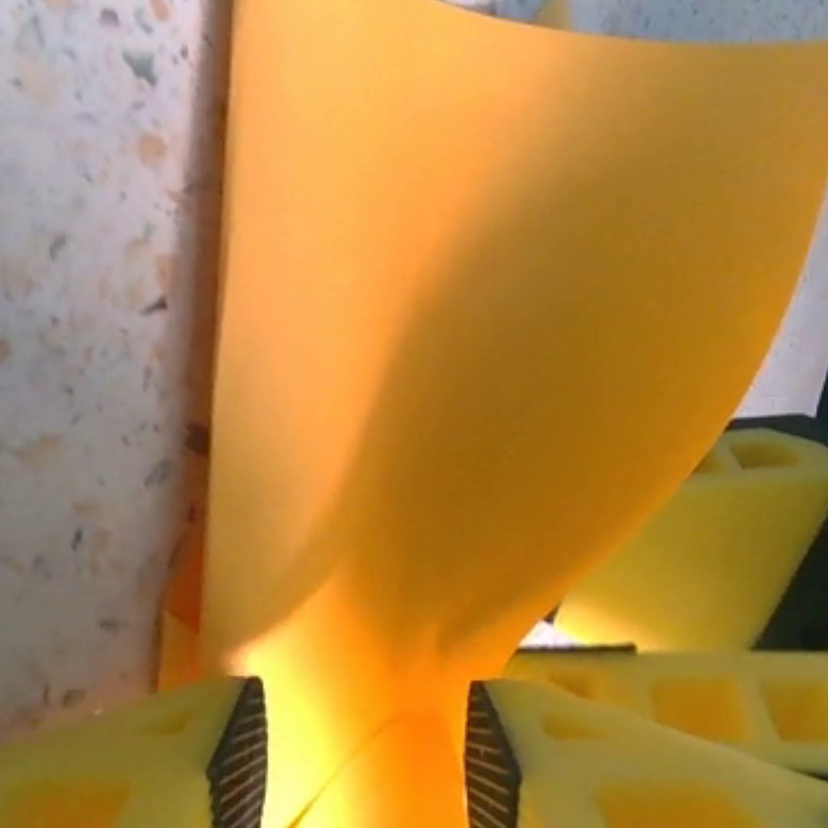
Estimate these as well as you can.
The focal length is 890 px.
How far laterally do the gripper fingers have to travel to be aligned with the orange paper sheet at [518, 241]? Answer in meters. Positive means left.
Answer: -0.019
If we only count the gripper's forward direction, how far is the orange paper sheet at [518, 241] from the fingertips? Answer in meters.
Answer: 0.044
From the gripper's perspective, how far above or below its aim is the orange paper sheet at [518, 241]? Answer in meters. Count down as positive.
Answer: -0.039
